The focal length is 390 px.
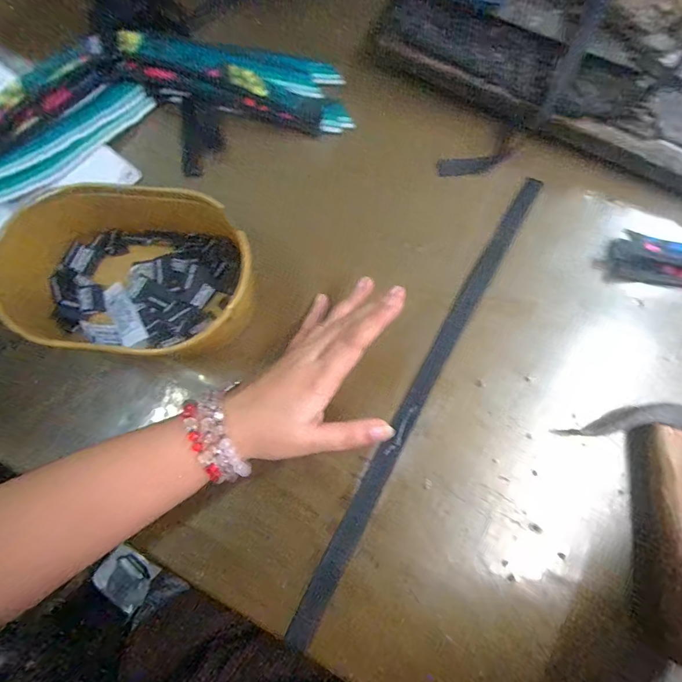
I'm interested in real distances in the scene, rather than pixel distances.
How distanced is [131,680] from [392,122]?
0.490 metres

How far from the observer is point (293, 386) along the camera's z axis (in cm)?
26.9

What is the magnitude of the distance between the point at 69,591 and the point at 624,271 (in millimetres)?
492

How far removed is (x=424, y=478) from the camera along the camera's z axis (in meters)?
0.301

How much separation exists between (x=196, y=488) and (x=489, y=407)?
0.749 ft

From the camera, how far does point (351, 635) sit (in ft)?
0.915

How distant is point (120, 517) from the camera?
10.63 inches

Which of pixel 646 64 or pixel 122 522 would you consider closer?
pixel 122 522

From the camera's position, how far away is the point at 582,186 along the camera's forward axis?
0.360 metres

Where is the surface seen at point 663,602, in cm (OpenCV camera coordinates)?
(21.7, 17.6, 26.4)

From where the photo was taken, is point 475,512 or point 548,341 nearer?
point 475,512

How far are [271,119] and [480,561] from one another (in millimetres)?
420

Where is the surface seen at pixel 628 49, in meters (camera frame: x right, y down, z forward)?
(0.232, -0.235, 0.316)

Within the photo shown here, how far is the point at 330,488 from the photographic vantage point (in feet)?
0.999

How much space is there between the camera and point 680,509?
0.891ft

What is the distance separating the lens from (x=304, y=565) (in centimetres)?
29.3

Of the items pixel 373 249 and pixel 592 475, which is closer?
pixel 592 475

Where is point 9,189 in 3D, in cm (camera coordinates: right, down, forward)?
(-30.0, -13.7, 35.5)

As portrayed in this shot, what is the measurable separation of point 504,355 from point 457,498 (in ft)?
0.393

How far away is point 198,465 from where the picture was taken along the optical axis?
0.264 metres

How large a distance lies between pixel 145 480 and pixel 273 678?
17.0cm
